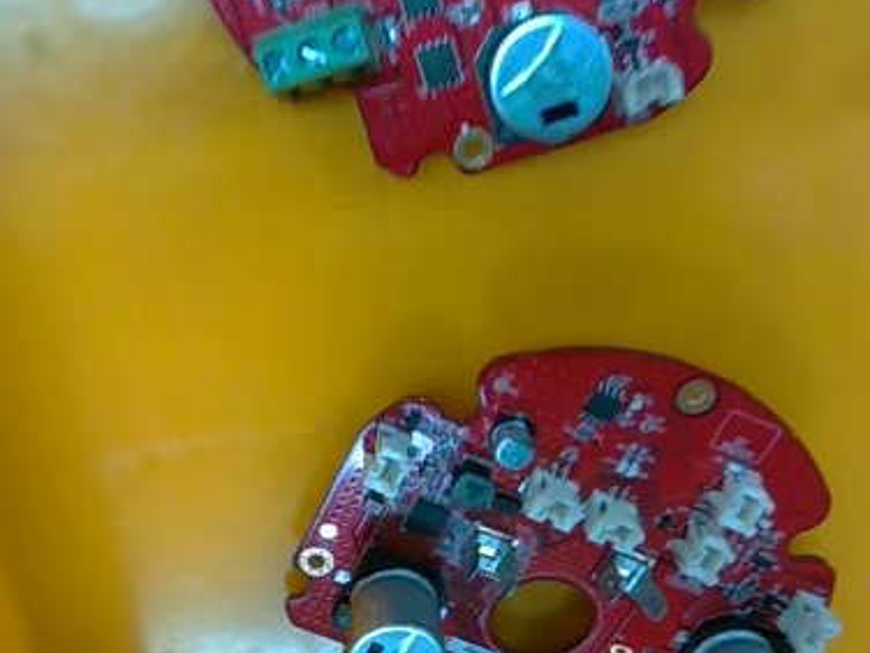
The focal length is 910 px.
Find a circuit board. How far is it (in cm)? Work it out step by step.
Pixel: (558, 591)
Opposite edges: (304, 572), (787, 544)
Size in pixels = sqrt((787 - 304)^2 + (572 - 544)^2) = 484 px
Actual size ≈ 8.4 cm
Distance from the camera = focal length * actual size / size in pixels = 910 * 8.4 / 484 = 15.8 cm
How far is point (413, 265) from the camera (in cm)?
15.3
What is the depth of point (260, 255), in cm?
15.1
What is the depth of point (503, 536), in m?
0.157
